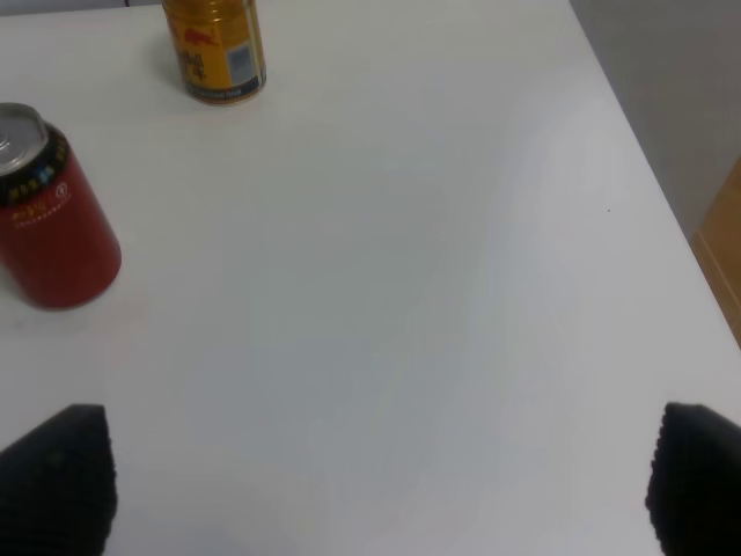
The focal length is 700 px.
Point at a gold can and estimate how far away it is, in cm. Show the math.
Pixel: (214, 46)
Edges: (177, 54), (260, 41)
Size in the image = √((260 − 177)² + (54 − 41)²) = 84 px
Real size ≈ 6.1 cm
Distance from the camera = focal length × real size ÷ size in the image = 700 × 6.1 ÷ 84 = 50.8 cm
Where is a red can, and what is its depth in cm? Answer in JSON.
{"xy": [46, 214], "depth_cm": 37.2}
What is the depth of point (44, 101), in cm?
54.4
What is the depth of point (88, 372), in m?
0.404
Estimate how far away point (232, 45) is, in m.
0.505
